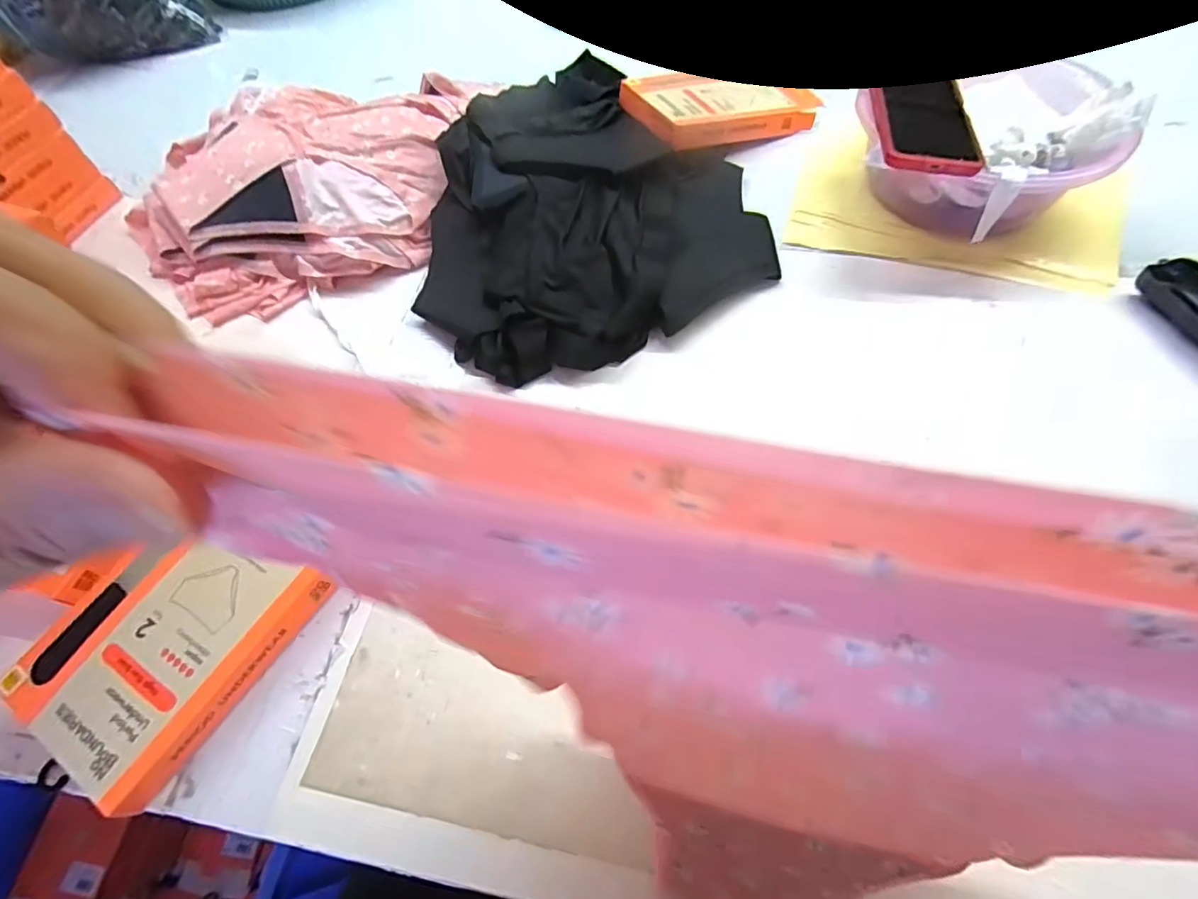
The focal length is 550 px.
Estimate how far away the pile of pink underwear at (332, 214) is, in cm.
59.2
